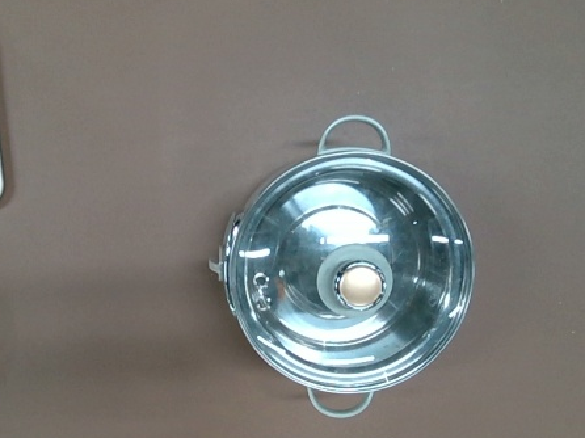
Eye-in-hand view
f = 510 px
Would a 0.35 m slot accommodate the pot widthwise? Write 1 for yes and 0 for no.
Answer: 1
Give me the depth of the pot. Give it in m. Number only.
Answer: 0.462
